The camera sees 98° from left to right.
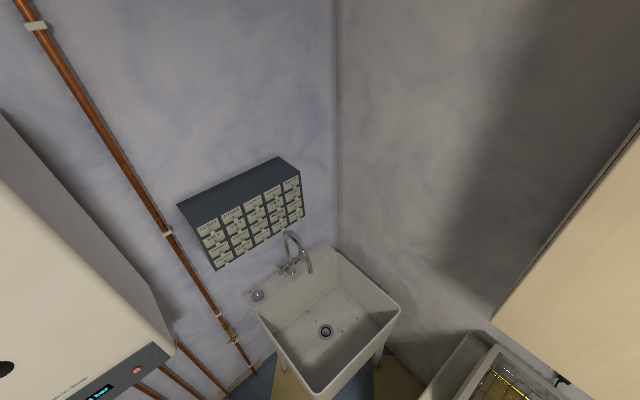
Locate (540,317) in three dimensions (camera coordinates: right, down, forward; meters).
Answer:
(0.435, 0.232, 0.549)

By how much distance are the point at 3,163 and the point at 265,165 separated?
2.347 ft

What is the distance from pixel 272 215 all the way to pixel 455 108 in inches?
28.27

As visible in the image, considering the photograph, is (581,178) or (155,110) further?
(155,110)

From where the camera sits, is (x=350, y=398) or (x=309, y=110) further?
(x=350, y=398)

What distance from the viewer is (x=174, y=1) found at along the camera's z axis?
683 mm

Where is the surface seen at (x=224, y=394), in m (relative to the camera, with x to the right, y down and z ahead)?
(-0.630, 1.283, 1.834)

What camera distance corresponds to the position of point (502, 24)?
645 mm

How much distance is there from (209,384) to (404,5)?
2.09 meters

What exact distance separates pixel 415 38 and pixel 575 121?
459 millimetres

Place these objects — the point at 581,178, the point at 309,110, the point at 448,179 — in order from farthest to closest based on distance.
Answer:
the point at 309,110 → the point at 448,179 → the point at 581,178

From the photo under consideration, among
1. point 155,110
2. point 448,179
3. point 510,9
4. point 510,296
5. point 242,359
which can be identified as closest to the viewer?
point 510,296

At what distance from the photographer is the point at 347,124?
1223 mm

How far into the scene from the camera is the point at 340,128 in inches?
50.12

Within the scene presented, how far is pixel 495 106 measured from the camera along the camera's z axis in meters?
0.74

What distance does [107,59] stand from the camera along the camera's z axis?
65.5 cm

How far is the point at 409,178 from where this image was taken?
1.09 m

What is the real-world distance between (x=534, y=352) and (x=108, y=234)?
1.16m

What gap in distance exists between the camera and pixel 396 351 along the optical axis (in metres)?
1.95

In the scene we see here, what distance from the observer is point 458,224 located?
101.2 cm

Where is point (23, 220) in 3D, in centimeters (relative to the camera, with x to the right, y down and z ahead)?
(-47.3, 3.3, 44.3)

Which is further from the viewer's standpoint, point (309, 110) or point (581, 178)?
point (309, 110)

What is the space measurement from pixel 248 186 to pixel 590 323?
930 mm
